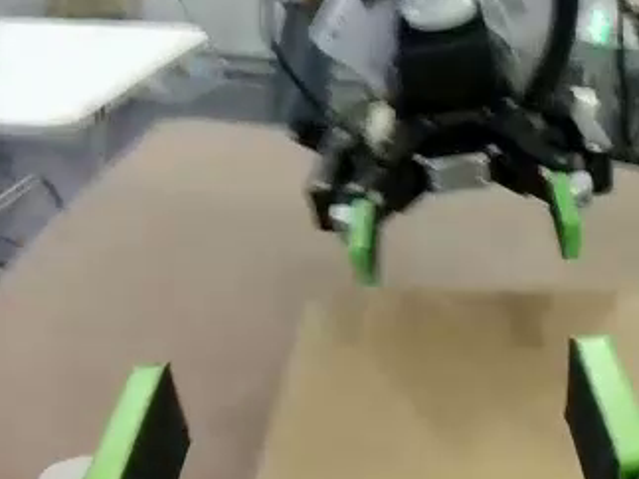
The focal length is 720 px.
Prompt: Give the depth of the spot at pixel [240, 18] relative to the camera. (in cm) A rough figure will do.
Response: 373 cm

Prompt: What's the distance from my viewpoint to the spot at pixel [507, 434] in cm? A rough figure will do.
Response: 30 cm

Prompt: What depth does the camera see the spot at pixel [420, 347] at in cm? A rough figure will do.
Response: 35 cm

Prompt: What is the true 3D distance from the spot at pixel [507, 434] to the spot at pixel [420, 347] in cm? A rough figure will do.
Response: 7 cm

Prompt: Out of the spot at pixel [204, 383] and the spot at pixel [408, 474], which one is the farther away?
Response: the spot at pixel [204, 383]

